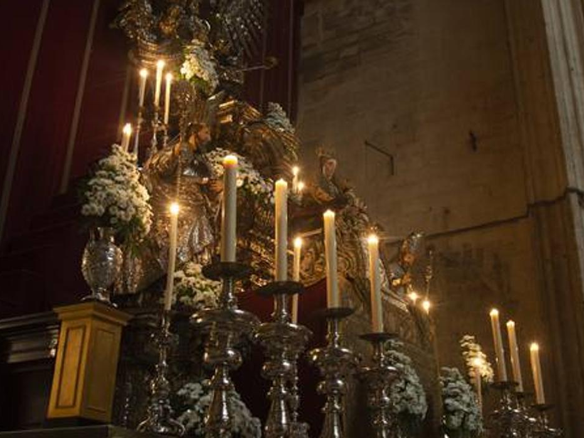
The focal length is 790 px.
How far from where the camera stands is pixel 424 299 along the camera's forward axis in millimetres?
6536

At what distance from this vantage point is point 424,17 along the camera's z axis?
9.56 metres

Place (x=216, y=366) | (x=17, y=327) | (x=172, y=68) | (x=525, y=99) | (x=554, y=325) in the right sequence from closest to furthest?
(x=216, y=366) → (x=17, y=327) → (x=172, y=68) → (x=554, y=325) → (x=525, y=99)

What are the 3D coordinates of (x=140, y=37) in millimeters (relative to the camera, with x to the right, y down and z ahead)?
(-1088, -1308, 5748)

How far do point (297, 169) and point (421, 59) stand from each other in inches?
195

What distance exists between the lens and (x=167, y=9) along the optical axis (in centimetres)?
580

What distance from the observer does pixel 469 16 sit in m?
9.30

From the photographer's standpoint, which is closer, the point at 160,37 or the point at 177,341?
the point at 177,341

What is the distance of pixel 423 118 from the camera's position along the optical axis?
905 cm

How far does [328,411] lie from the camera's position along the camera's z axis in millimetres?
2384

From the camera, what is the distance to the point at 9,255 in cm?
423

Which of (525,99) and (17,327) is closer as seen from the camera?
(17,327)

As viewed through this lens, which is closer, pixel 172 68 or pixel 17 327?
pixel 17 327

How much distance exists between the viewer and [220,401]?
6.43 ft

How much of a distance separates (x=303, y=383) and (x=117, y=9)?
3.44 meters

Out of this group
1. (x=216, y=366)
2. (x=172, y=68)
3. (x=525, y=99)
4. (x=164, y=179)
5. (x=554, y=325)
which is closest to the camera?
(x=216, y=366)

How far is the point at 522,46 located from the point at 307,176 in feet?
9.07

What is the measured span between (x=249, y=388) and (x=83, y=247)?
1137 millimetres

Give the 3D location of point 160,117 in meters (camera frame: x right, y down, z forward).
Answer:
(-0.83, -0.65, 5.06)

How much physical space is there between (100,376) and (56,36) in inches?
140

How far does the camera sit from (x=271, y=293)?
6.98 feet

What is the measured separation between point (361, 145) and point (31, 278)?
5.87 meters

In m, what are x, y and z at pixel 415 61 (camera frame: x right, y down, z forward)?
(1.47, -1.87, 9.39)
